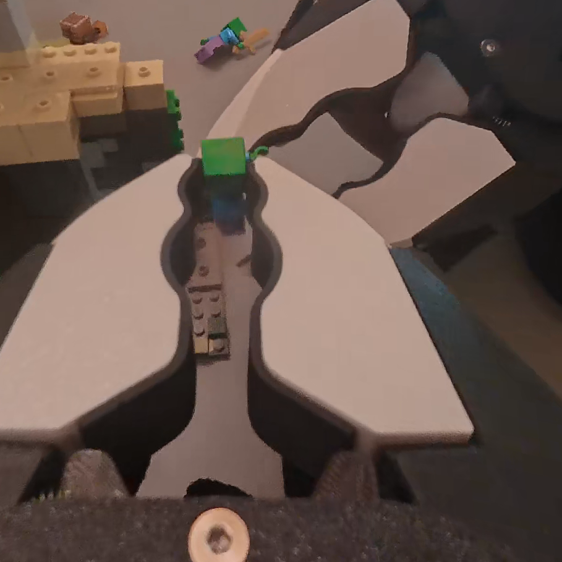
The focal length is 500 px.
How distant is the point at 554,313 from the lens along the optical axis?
249 mm

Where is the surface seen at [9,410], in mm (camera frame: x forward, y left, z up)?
(65, 36, -16)

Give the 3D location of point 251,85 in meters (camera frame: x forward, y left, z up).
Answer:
(0.156, 0.010, 0.066)

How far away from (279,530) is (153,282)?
1.74 inches

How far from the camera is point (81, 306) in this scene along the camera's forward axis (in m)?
0.08

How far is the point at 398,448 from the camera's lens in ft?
0.23

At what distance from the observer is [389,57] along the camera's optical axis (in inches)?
6.10

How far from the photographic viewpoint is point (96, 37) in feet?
1.09

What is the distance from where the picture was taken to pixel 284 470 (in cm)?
20.6

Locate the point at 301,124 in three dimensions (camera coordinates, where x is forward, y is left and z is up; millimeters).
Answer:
(156, -6, 52)

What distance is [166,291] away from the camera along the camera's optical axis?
8.4cm

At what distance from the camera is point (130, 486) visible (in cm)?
19.4

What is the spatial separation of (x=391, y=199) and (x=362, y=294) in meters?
0.08

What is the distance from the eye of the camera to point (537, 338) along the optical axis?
0.24 metres
